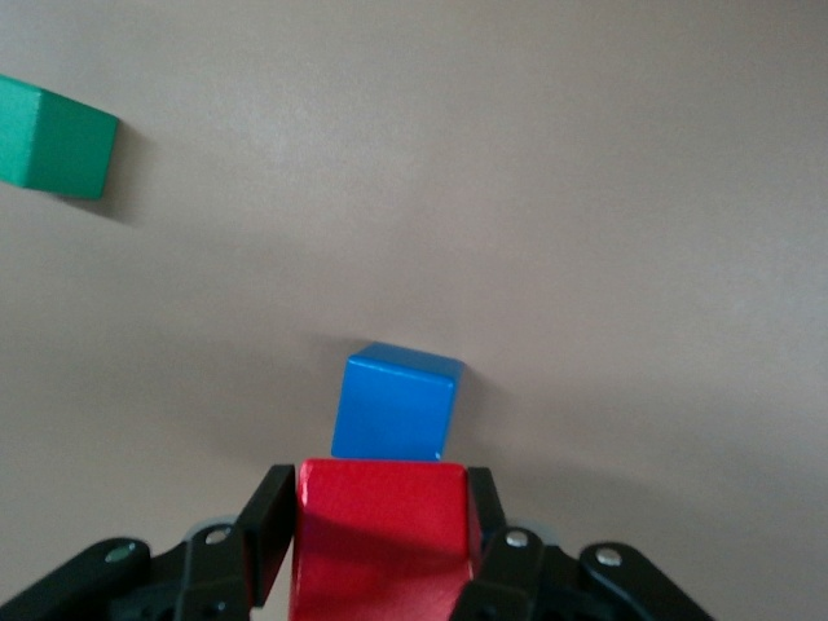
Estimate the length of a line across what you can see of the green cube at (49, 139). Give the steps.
True size ≈ 4.8 cm
Endpoints: (39, 189), (59, 96)
Apparent size = √((59 − 39)² + (189 − 96)²) = 95 px
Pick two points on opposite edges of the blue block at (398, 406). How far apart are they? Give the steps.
True size ≈ 5.2 cm
Endpoints: (340, 396), (451, 416)
Apparent size = √((451 − 340)² + (416 − 396)²) = 113 px
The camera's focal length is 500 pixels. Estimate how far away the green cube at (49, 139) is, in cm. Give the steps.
Distance from the camera = focal length × true size / apparent size = 500 × 4.8 / 95 = 25.3 cm
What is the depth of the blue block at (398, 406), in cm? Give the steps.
Distance from the camera = focal length × true size / apparent size = 500 × 5.2 / 113 = 23.0 cm
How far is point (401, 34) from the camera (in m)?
0.255
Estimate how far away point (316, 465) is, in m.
0.146
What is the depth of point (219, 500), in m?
0.299
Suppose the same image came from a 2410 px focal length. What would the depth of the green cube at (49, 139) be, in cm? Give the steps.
Distance from the camera = focal length × true size / apparent size = 2410 × 4.8 / 95 = 121.8 cm
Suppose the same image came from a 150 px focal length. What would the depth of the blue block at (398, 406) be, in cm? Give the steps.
Distance from the camera = focal length × true size / apparent size = 150 × 5.2 / 113 = 6.9 cm
